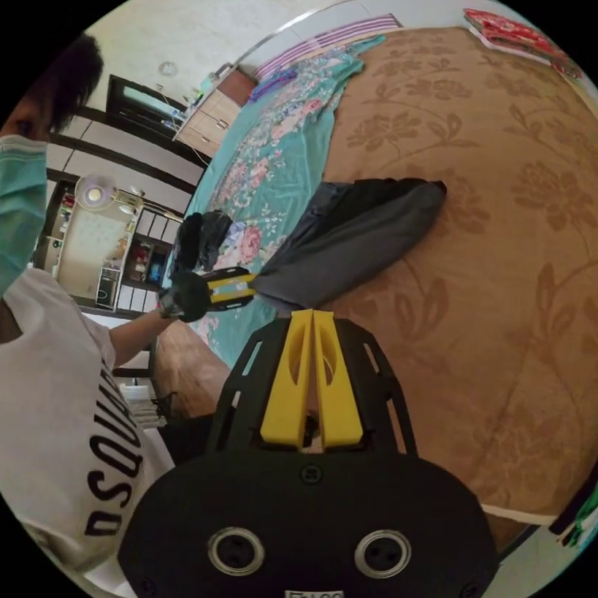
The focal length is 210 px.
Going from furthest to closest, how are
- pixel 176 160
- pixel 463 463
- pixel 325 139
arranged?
1. pixel 176 160
2. pixel 325 139
3. pixel 463 463

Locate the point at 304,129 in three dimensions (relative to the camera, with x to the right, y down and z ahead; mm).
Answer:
(11, -616, 607)

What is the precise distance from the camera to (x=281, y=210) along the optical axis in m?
0.596

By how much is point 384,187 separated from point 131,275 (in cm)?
397.7

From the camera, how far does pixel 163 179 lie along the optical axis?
8.805ft

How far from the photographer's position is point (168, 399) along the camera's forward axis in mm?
2379

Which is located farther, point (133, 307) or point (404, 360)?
point (133, 307)

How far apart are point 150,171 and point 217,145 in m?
1.544

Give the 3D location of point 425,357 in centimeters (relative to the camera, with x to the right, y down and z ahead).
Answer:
(20.3, 9.1, 28.3)

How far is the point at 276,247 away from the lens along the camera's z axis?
1.855 ft

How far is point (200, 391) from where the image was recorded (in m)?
1.998

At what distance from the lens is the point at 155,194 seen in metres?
2.676

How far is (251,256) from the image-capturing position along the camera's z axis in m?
0.634

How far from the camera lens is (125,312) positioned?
9.172 ft

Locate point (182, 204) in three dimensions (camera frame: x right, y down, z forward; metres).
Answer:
(-2.018, -1.668, 3.070)

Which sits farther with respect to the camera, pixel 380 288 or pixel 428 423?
pixel 380 288

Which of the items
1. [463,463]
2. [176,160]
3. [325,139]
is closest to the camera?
[463,463]

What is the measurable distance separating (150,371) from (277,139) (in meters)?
4.293

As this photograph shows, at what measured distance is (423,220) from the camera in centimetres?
30.3

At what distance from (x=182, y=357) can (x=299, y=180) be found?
2.711 metres

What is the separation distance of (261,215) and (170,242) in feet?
10.886

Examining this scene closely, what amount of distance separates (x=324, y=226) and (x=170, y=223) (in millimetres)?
3648

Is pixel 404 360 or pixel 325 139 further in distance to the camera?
pixel 325 139
